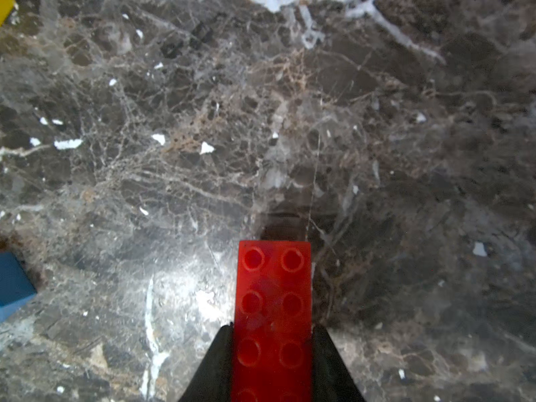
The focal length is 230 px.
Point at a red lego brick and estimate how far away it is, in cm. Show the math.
Pixel: (271, 346)
Endpoints: (234, 321), (311, 322)
Apparent span = sqrt((311 - 234)^2 + (322 - 321)^2) = 77 px
Actual span: about 2.9 cm
Depth = focal length * actual span / apparent span = 230 * 2.9 / 77 = 8.7 cm
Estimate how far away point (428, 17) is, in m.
0.110
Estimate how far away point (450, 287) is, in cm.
11.6
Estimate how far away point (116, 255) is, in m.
0.136
